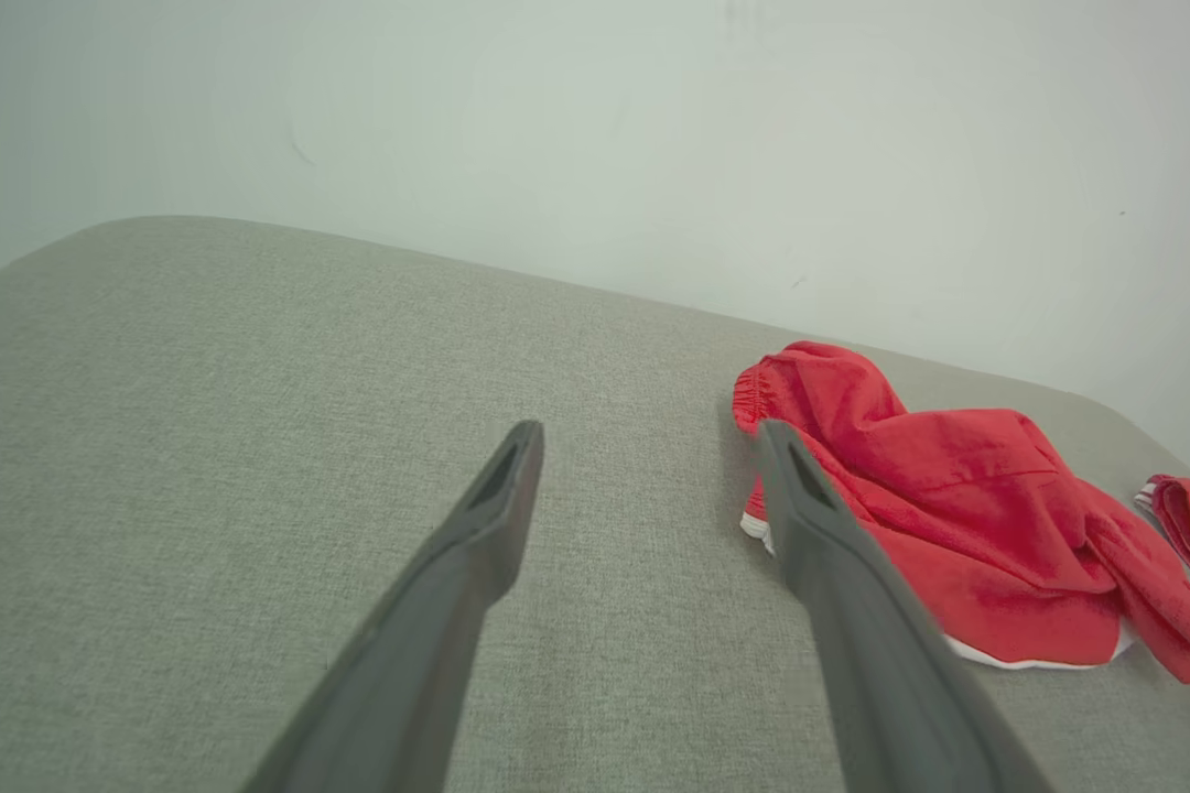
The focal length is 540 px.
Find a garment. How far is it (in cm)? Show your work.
Position in the image: (1034, 563)
Edge pixels: (786, 348), (1119, 643)
Span in the image = sqrt((1119 - 786)^2 + (643 - 348)^2) = 445 px
Physical span ≈ 22.1 cm
Depth = focal length * physical span / span in the image = 540 * 22.1 / 445 = 26.8 cm
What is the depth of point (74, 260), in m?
0.316
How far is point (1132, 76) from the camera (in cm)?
56.1
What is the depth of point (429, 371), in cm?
29.8
